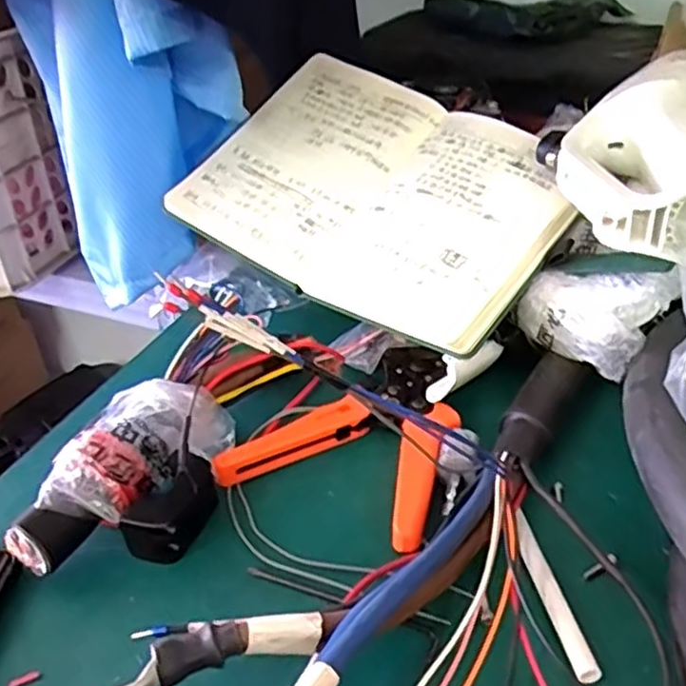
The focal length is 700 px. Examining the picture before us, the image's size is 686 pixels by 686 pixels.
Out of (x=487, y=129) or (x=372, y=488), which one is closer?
(x=372, y=488)

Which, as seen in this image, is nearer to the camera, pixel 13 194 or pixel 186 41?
pixel 186 41

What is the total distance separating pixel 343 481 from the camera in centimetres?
42.3

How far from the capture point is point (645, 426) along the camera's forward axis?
1.210ft

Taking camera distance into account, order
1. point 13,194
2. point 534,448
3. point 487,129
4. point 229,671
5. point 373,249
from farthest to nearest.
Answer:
point 13,194, point 487,129, point 373,249, point 534,448, point 229,671

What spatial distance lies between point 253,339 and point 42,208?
2.075ft

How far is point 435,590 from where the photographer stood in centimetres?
34.2

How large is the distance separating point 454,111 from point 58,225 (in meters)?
0.518

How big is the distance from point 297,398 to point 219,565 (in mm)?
140

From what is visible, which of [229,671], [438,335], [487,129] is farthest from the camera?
[487,129]

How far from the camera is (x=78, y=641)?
34.1cm

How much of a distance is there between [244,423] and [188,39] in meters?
0.279

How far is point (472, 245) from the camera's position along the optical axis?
0.486 meters

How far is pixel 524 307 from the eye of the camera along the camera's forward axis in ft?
1.567

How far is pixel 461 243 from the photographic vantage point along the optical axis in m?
0.486

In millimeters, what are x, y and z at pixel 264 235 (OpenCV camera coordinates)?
(-61, -83, 541)

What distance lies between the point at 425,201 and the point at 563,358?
0.154 metres

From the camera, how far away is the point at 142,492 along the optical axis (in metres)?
0.383

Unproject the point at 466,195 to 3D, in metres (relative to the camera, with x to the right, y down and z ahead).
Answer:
(0.092, -0.109, 0.516)

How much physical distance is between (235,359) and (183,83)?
258 millimetres

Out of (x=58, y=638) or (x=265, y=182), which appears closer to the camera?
(x=58, y=638)

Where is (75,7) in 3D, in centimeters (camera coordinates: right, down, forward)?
(-19.7, -24.8, 51.4)

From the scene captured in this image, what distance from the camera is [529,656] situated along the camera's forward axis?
311 mm
